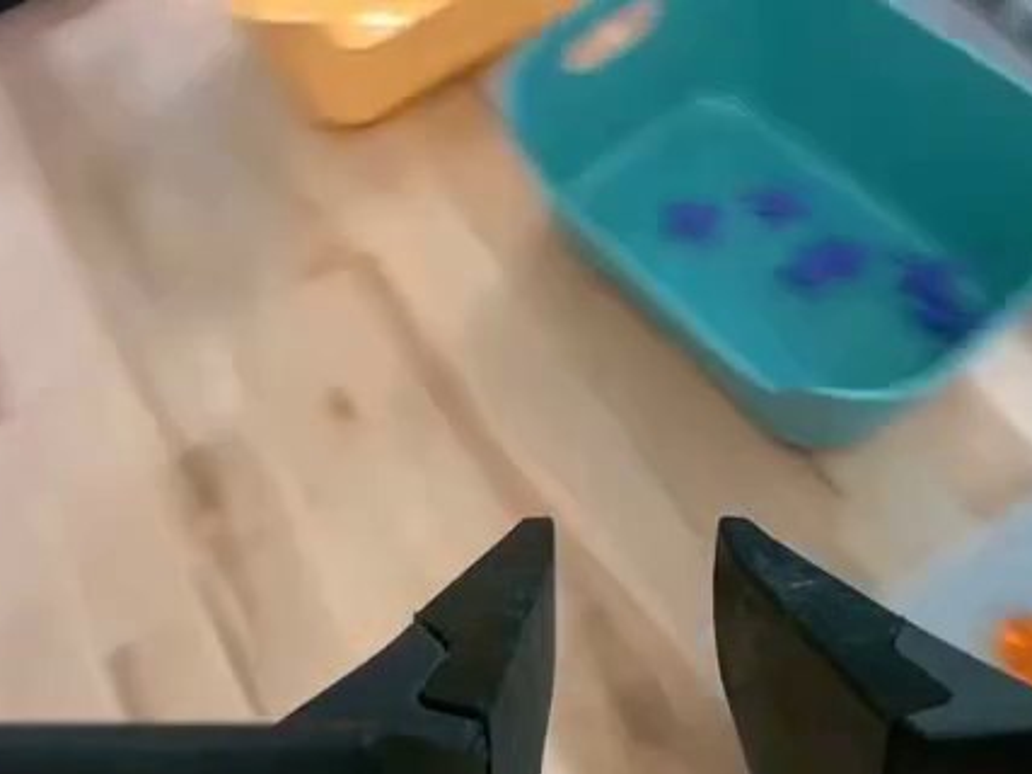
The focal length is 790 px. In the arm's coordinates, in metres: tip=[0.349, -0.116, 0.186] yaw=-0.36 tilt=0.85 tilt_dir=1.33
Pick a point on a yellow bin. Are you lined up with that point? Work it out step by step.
Yellow bin: pixel (356, 52)
Going straight down, the gripper lands at: (671, 727)
Gap right in the image: about -0.126 m
Gap up in the image: about 0.278 m
Image right, in the arm's axes = (cos(yaw), sin(yaw)) = (cos(-0.36), sin(-0.36)) = (0.936, -0.352)
Image up, in the arm's axes = (-sin(yaw), cos(yaw)) = (0.352, 0.936)
Move = gap right * image right + gap up * image up = -0.126 * (0.936, -0.352) + 0.278 * (0.352, 0.936) = (-0.020, 0.305) m
New position = tip + move = (0.349, -0.116) + (-0.020, 0.305) = (0.329, 0.189) m
Length of the move = sqrt((-0.020)^2 + 0.305^2) = 0.306 m
Lined up (within 0.02 m)? 0.306 >= 0.02, so no
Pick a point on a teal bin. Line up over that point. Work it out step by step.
Teal bin: pixel (830, 194)
Going straight down, the gripper lands at: (671, 727)
Gap right in the image: about 0.084 m
Gap up in the image: about 0.226 m
Image right, in the arm's axes = (cos(yaw), sin(yaw)) = (cos(-0.36), sin(-0.36)) = (0.936, -0.352)
Image up, in the arm's axes = (-sin(yaw), cos(yaw)) = (0.352, 0.936)
Move = gap right * image right + gap up * image up = 0.084 * (0.936, -0.352) + 0.226 * (0.352, 0.936) = (0.158, 0.182) m
New position = tip + move = (0.349, -0.116) + (0.158, 0.182) = (0.507, 0.066) m
Length of the move = sqrt(0.158^2 + 0.182^2) = 0.241 m
Lined up before moving (within 0.02 m)? 0.241 >= 0.02, so no
